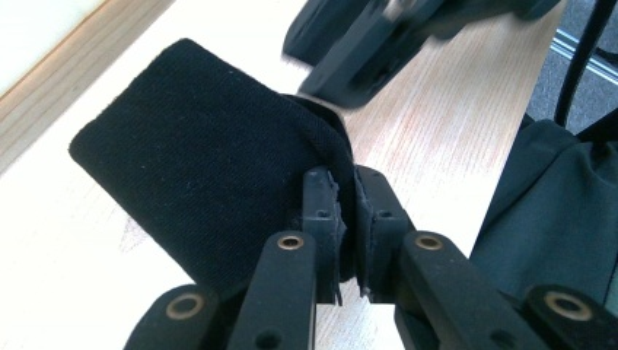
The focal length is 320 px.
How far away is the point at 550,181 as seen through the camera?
218 millimetres

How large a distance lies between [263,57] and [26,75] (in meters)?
0.103

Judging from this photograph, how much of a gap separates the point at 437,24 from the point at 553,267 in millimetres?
185

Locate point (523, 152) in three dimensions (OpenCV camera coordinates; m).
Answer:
(0.158, -0.017, 0.231)

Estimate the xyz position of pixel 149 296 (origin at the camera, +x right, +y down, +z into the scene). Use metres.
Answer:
(-0.063, 0.048, 0.123)

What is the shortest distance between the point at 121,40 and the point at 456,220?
180 mm

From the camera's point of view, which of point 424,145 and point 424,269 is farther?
point 424,145

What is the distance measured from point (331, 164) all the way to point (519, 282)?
0.167 meters

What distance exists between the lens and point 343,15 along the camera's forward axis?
0.370ft

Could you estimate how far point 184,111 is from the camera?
0.086 m

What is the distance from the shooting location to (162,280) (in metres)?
0.125

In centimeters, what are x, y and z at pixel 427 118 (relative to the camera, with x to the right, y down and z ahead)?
(6.0, -2.9, 16.0)

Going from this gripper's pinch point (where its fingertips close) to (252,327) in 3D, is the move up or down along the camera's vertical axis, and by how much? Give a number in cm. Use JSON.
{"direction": "down", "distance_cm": 1.6}

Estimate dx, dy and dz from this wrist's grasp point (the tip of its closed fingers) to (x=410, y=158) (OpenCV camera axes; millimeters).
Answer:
(39, -16, 39)

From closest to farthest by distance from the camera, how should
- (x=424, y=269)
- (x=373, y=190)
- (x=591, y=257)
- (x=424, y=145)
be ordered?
(x=424, y=269) → (x=373, y=190) → (x=424, y=145) → (x=591, y=257)

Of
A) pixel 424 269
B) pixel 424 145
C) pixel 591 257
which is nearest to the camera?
pixel 424 269

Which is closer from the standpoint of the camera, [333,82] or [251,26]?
[333,82]

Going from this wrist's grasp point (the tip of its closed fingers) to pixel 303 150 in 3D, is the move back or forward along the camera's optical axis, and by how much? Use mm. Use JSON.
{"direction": "back", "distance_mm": 17}

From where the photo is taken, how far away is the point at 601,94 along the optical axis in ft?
2.937

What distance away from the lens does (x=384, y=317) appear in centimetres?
13.1

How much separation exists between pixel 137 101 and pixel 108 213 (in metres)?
0.068

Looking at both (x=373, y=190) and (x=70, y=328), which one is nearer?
(x=373, y=190)

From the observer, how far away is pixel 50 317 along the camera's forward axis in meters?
0.117

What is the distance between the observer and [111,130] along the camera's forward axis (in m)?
0.084

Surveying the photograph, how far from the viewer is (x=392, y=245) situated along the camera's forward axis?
0.074 metres

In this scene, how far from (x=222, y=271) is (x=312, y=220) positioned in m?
0.034

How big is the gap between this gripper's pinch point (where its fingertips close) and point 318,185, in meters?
0.026
